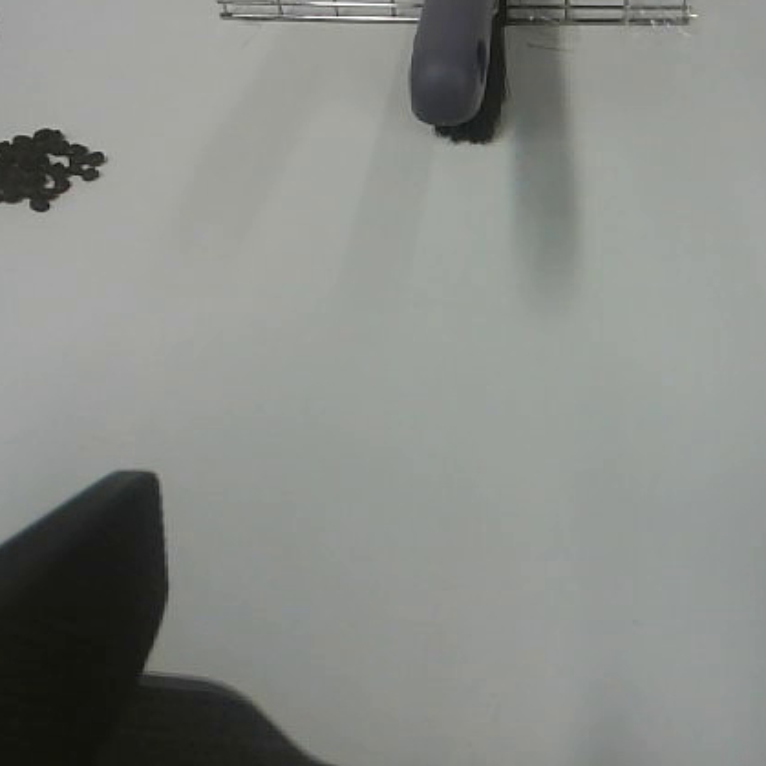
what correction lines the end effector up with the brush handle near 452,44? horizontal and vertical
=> Pointing the fingers straight at the brush handle near 452,44 calls for a shift of 0.3in left and 1.5in up.
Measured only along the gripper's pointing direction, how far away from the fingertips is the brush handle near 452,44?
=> Along where the gripper points, the separation between its tips and the brush handle near 452,44 is 9.8in.
